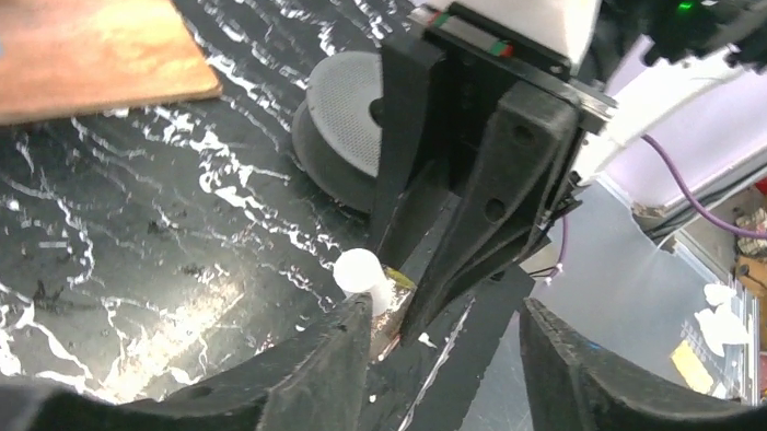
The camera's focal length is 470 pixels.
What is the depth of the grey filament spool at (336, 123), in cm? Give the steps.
Physical span: about 17.1 cm
Edges: (335, 199), (338, 54)
Span in pixels = sqrt((338 - 335)^2 + (199 - 54)^2) = 145 px
Distance = focal length * physical span / span in pixels = 470 * 17.1 / 145 = 55.4 cm
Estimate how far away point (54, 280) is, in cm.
37.1
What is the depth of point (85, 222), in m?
0.402
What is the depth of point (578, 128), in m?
0.168
